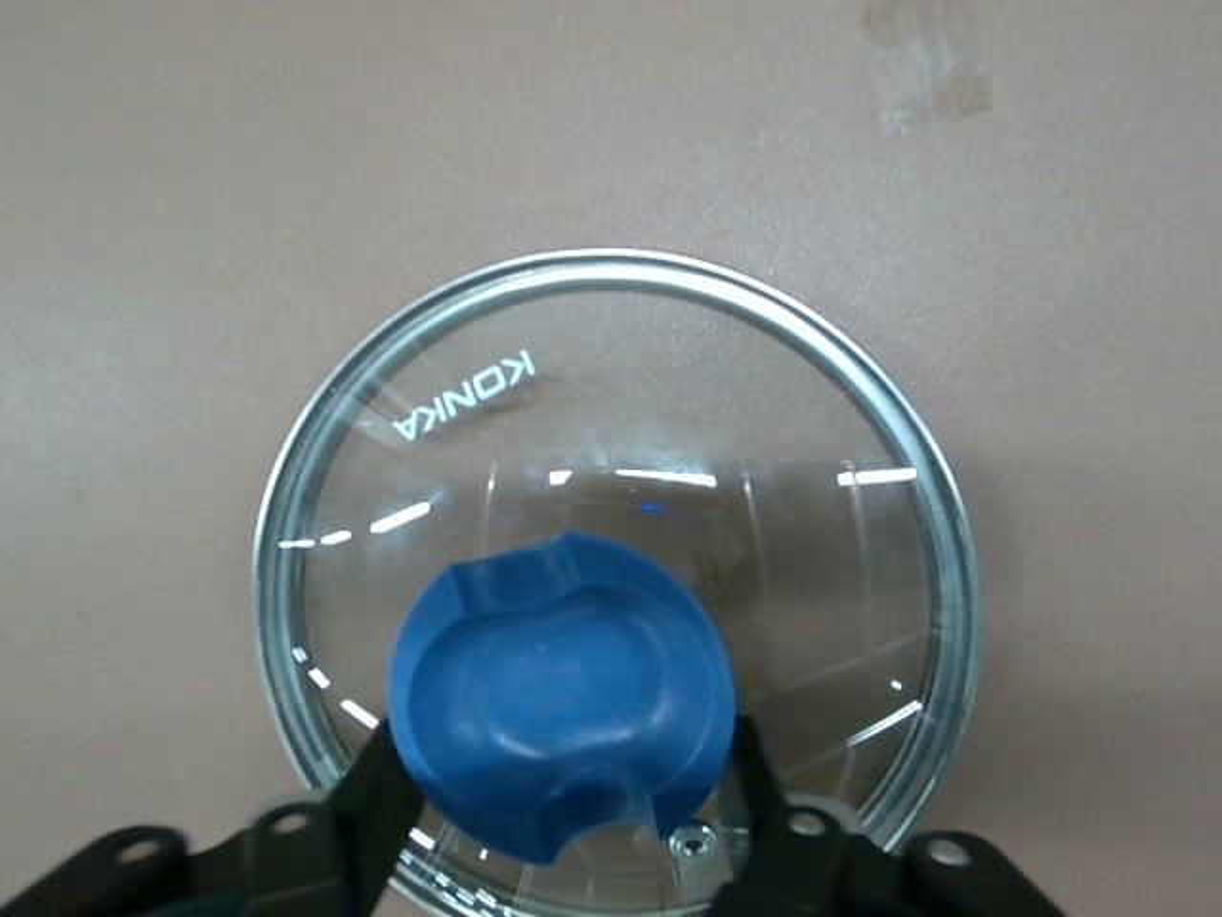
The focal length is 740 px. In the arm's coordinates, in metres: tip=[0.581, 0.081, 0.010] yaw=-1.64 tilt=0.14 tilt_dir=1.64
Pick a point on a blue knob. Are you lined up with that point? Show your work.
Blue knob: at (562, 686)
Going straight down, the gripper lands at: (570, 746)
Error right in the picture ≈ 0.005 m
Error up in the picture ≈ 0.027 m
Picture right, in the arm's axes = (cos(yaw), sin(yaw)) = (cos(-1.64), sin(-1.64)) = (-0.069, -0.998)
Picture up, in the arm's axes = (-sin(yaw), cos(yaw)) = (0.998, -0.069)
Move = error right × picture right + error up × picture up = 0.005 × (-0.069, -0.998) + 0.027 × (0.998, -0.069) = (0.027, -0.007) m
Goal = tip + move = (0.581, 0.081) + (0.027, -0.007) = (0.608, 0.074) m
Length of the move = √(0.027² + (-0.007)²) = 0.028 m
Lined up (within 0.02 m)? 0.028 ≥ 0.02, so no
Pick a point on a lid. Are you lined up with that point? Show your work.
Lid: at (652, 402)
Going straight down, the gripper lands at: (570, 746)
Error right in the picture ≈ 0.017 m
Error up in the picture ≈ 0.076 m
Picture right, in the arm's axes = (cos(yaw), sin(yaw)) = (cos(-1.64), sin(-1.64)) = (-0.069, -0.998)
Picture up, in the arm's axes = (-sin(yaw), cos(yaw)) = (0.998, -0.069)
Move = error right × picture right + error up × picture up = 0.017 × (-0.069, -0.998) + 0.076 × (0.998, -0.069) = (0.075, -0.022) m
Goal = tip + move = (0.581, 0.081) + (0.075, -0.022) = (0.656, 0.059) m
Length of the move = √(0.075² + (-0.022)²) = 0.078 m
Lined up (within 0.02 m)? 0.078 ≥ 0.02, so no
